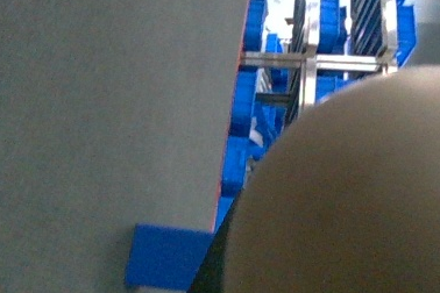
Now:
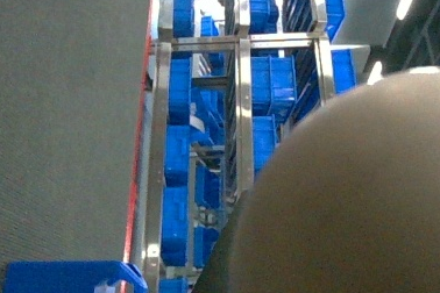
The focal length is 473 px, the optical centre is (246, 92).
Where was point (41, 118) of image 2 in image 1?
[167, 101]
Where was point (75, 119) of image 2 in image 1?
[187, 108]
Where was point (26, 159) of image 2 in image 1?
[155, 136]
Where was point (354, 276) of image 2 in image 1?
on the gripper
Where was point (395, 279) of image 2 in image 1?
on the gripper
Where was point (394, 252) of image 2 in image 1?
on the gripper
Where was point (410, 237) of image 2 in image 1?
on the gripper
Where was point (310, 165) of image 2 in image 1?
on the gripper
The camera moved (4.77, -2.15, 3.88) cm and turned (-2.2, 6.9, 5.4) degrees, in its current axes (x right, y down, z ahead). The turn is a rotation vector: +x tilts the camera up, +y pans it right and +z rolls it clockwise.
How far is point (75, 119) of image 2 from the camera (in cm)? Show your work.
Same point in image 1: (187, 108)
Lens distortion: small
With the camera's turn undone = (187, 108) rotated by (2.2, -6.9, -5.4) degrees = (129, 98)
Disparity in x = 129 - 75 = 54 px
Pixels from centre = 129 - 246 = -117 px
Depth = (focal length · move right - pixels from centre · move ahead) / disparity = (473 · 4.77 - (-117) · 3.88) / 54 = (2256.21 - (-453.96)) / 54 = 2710.17 / 54 = 50.2 cm
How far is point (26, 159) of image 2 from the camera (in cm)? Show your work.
Same point in image 1: (155, 136)
Lens distortion: small
With the camera's turn undone = (155, 136) rotated by (2.2, -6.9, -5.4) degrees = (99, 130)
Disparity in x = 99 - 26 = 73 px
Pixels from centre = 99 - 246 = -147 px
Depth = (focal length · move right - pixels from centre · move ahead) / disparity = (473 · 4.77 - (-147) · 3.88) / 73 = (2256.21 - (-570.36)) / 73 = 2826.57 / 73 = 38.7 cm
